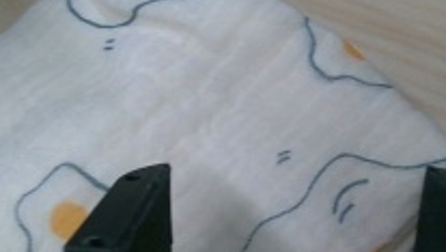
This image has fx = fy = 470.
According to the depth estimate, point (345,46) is 4.8 inches from the camera.
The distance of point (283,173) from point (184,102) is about 1.3 inches.
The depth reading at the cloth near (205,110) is 5.0 inches.
